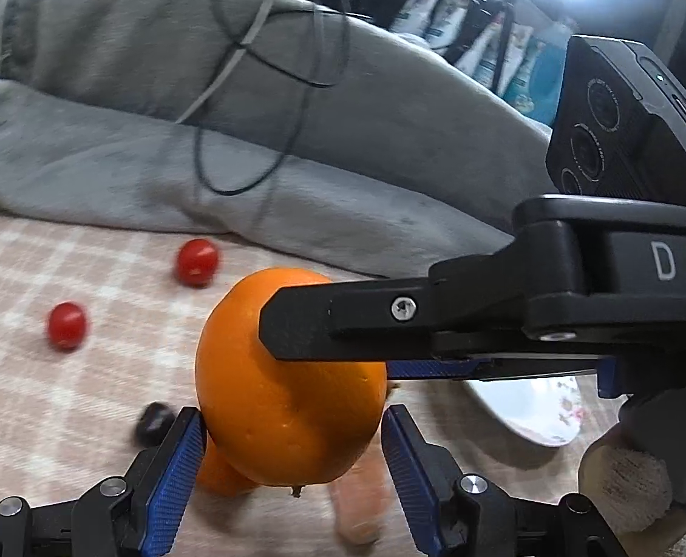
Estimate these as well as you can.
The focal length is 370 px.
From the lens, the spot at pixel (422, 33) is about 60.3 cm away.
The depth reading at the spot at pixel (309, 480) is 10.2 cm.
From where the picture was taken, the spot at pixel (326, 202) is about 29.4 cm away.
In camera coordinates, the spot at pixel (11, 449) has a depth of 10.4 cm.
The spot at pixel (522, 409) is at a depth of 29.0 cm.
